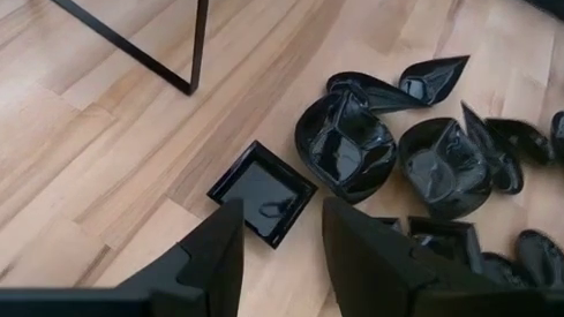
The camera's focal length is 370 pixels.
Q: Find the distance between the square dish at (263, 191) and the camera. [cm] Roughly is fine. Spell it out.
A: Twenty-eight centimetres
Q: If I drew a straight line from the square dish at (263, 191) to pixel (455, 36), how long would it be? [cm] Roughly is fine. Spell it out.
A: Thirty-four centimetres
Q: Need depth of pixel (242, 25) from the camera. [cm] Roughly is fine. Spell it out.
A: Thirty-seven centimetres
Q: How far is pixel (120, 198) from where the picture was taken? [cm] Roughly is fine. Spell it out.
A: Twenty-six centimetres
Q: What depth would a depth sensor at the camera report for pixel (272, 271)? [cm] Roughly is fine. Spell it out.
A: Twenty-seven centimetres
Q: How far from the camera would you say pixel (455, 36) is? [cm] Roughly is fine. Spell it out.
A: Forty-seven centimetres
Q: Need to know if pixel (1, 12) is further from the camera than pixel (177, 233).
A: Yes
